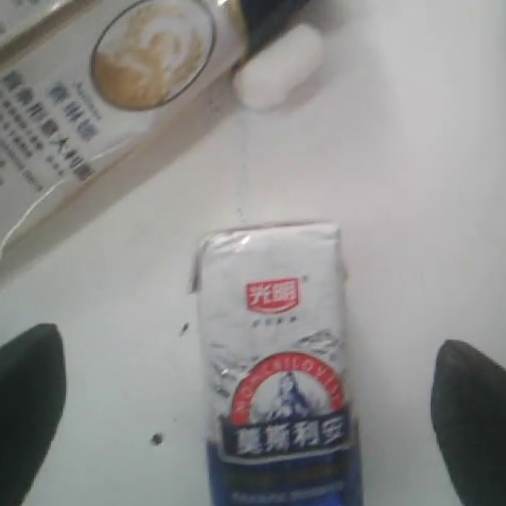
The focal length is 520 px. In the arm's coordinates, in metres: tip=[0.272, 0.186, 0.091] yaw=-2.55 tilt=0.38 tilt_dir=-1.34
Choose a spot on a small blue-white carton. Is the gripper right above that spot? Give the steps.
Small blue-white carton: at (277, 362)
Spot straight below the gripper: (233, 339)
Gap right in the picture: about 0.013 m
Gap up in the picture: about -0.006 m
Picture right, in the arm's axes = (cos(yaw), sin(yaw)) = (cos(-2.55), sin(-2.55)) = (-0.830, -0.558)
Picture up, in the arm's axes = (-sin(yaw), cos(yaw)) = (0.558, -0.830)
Move = gap right * picture right + gap up * picture up = 0.013 * (-0.830, -0.558) + (-0.006) * (0.558, -0.830) = (-0.014, -0.002) m
New position = tip + move = (0.272, 0.186) + (-0.014, -0.002) = (0.258, 0.184) m
Distance to move = sqrt((-0.014)^2 + (-0.002)^2) = 0.014 m
Lined up (within 0.02 m)? 0.014 < 0.02, so yes
